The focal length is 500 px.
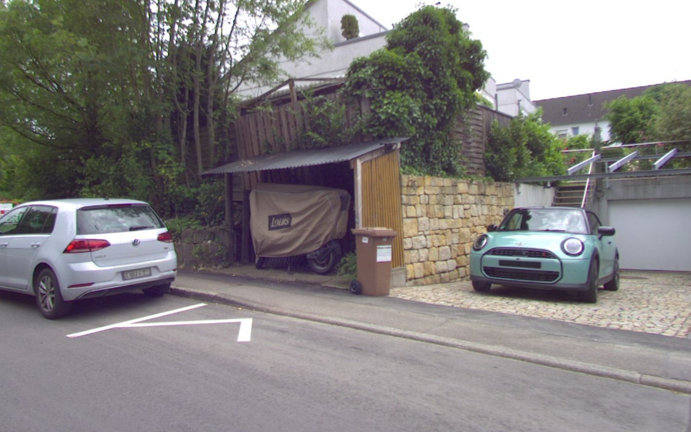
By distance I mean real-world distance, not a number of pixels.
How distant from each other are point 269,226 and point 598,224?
5.87 metres

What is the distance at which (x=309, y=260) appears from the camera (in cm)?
831

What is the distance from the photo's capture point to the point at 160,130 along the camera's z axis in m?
10.9

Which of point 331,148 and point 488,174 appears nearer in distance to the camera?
point 331,148

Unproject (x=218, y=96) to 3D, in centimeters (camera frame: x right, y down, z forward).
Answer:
(-291, -266, 1119)

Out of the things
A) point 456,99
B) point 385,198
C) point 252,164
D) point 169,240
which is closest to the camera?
point 169,240

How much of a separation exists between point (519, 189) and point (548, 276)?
6.18m

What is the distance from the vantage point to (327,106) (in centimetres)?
952

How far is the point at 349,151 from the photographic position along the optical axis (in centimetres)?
872

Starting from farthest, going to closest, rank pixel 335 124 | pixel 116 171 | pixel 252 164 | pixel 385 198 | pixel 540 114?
pixel 540 114
pixel 116 171
pixel 335 124
pixel 252 164
pixel 385 198

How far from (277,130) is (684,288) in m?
8.02

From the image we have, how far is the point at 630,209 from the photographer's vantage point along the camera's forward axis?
16777mm

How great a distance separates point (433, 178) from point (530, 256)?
251 centimetres

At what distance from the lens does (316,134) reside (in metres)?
9.65

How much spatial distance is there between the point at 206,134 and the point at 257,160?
3.04m

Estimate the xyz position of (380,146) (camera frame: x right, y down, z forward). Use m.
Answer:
(0.60, -1.20, 9.00)

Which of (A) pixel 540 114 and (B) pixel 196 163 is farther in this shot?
(A) pixel 540 114

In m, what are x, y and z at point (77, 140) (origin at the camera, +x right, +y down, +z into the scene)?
(-7.89, -2.13, 13.94)

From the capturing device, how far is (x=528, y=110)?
15.4 meters

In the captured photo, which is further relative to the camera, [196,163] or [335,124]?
[196,163]

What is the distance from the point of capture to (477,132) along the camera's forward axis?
11797mm

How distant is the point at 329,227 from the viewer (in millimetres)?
8028

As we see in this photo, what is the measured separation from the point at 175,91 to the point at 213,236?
3.77 m
